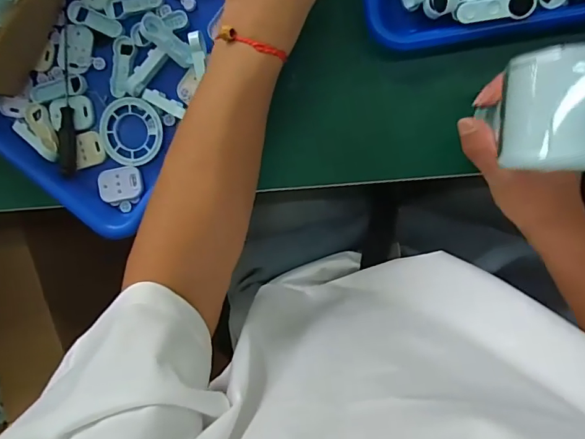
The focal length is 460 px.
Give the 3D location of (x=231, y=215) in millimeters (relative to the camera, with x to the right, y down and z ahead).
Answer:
(-41, -3, 300)

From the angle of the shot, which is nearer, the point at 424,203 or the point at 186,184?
the point at 186,184

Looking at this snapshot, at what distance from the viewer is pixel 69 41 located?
38.8 cm

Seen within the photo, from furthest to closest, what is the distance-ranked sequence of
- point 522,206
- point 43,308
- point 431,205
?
point 43,308, point 431,205, point 522,206

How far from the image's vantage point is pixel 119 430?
0.652ft

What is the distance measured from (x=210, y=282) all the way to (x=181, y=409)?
10.4 centimetres

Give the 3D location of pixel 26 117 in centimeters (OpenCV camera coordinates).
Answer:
(-23.5, -9.0, 39.5)

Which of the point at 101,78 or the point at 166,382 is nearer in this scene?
the point at 166,382

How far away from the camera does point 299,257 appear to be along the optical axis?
0.49 meters

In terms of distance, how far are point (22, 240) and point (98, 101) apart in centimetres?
31.9

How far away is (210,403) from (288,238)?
0.27 m

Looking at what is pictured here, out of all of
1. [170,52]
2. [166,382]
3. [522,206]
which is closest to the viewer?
[166,382]

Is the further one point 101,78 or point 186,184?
point 101,78

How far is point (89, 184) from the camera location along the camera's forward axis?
0.40 m

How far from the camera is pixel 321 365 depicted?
27.2 centimetres

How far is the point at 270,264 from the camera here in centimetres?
48.9

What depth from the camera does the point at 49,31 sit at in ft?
1.27

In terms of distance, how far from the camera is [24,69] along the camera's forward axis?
1.263 ft

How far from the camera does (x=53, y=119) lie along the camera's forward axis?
0.40 m

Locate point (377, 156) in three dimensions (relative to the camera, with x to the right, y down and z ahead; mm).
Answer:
(75, -55, 404)

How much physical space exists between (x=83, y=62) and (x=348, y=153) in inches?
9.58

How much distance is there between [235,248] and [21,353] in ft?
1.60

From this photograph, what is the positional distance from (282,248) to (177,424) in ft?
0.95
